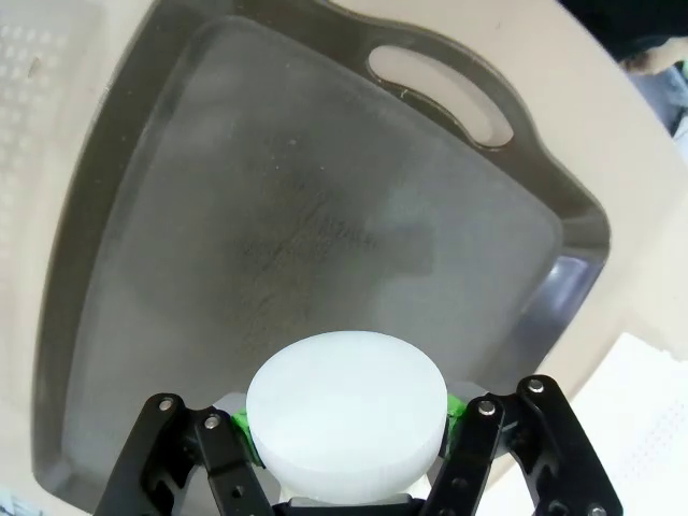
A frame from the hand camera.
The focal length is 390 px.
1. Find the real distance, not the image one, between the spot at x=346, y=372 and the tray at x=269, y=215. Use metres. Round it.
0.11 m
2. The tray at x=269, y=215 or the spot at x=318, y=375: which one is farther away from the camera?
The tray at x=269, y=215
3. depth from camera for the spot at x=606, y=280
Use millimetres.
250 mm
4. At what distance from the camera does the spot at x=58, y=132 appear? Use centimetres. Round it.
16 cm
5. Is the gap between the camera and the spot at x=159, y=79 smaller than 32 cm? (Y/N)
Y
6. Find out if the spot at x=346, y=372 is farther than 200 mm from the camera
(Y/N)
N
